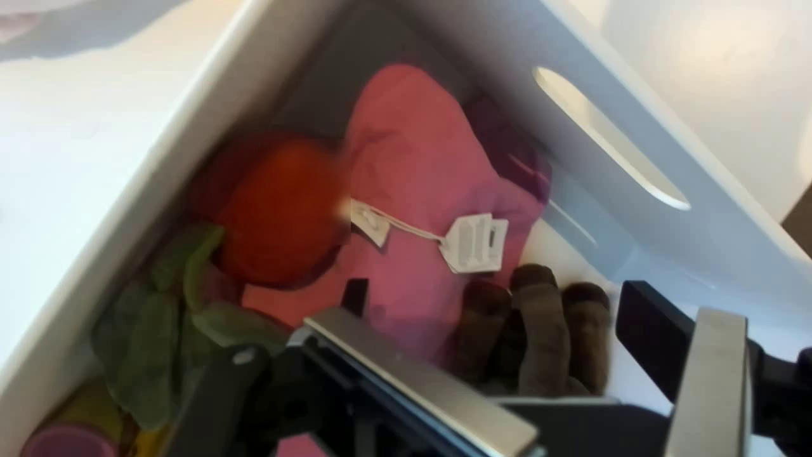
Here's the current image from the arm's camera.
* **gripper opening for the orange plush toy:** 7.4 cm
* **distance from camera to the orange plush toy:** 22.9 cm
